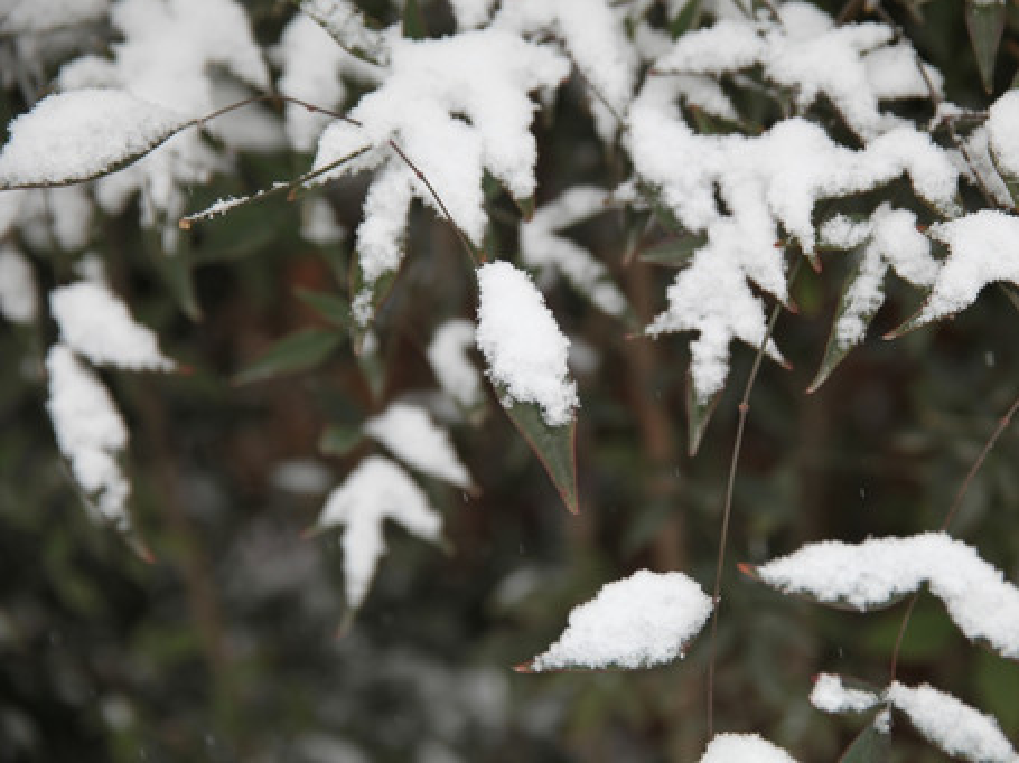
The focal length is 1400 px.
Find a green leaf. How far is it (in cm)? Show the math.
Pixel: (547, 446)
Endpoints: (493, 385), (578, 511)
Span in pixels = sqrt((578 - 493)^2 + (511 - 385)^2) = 152 px
Real span ≈ 3.3 cm
Depth = focal length * real span / span in pixels = 1400 * 3.3 / 152 = 30.4 cm
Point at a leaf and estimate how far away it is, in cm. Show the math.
Pixel: (630, 625)
Endpoints: (518, 667), (708, 596)
Span in pixels = sqrt((708 - 518)^2 + (667 - 596)^2) = 203 px
Real span ≈ 4.4 cm
Depth = focal length * real span / span in pixels = 1400 * 4.4 / 203 = 30.3 cm
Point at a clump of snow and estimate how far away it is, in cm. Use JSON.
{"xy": [908, 576], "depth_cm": 31.7}
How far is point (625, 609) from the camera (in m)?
0.308
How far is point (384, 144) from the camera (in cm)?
32.8
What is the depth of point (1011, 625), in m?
0.309
